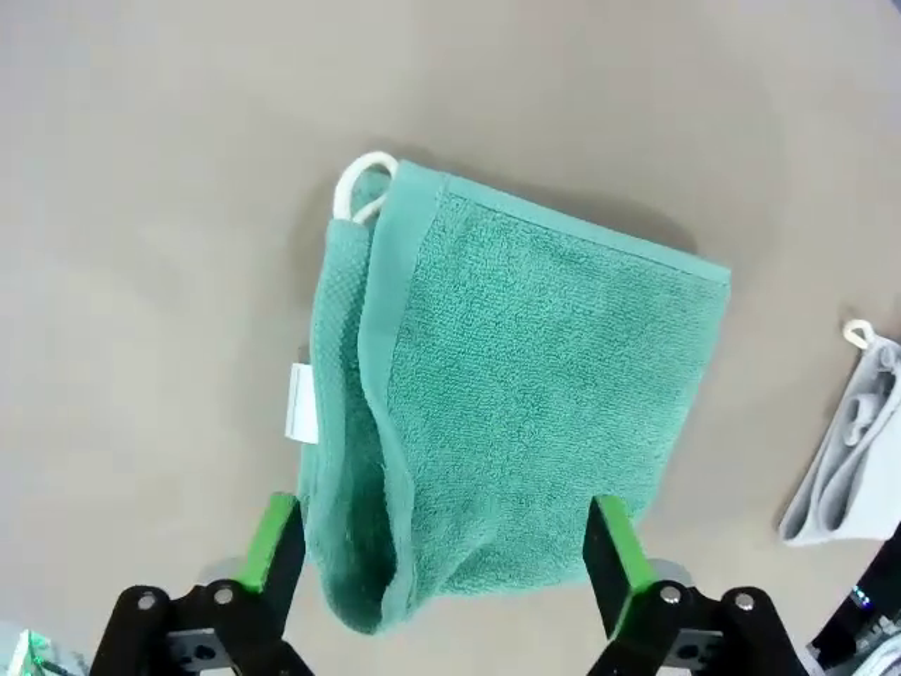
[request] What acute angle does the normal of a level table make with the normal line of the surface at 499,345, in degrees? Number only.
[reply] 4
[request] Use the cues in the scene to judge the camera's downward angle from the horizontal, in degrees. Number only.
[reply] 67
